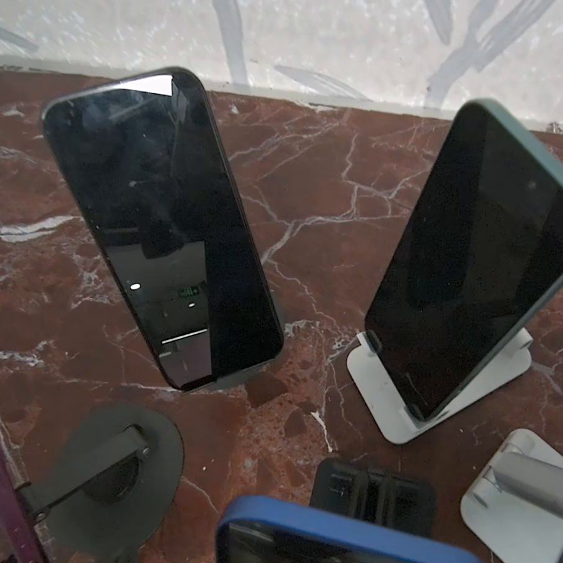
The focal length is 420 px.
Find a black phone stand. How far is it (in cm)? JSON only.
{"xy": [387, 499], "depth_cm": 22.1}
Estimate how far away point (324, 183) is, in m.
0.356
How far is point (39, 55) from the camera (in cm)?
47.8
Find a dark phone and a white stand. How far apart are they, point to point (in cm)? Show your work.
Dark phone: pixel (132, 136), depth ≈ 18.8 cm
White stand: pixel (400, 427), depth ≈ 25.6 cm
Gap across the image ≈ 18.9 cm
Depth gap = 25.6 - 18.8 = 6.8 cm
Total distance = sqrt(gap across the image^2 + depth gap^2) = sqrt(18.9^2 + 6.8^2) = 20.1 cm
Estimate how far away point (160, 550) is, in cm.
24.1
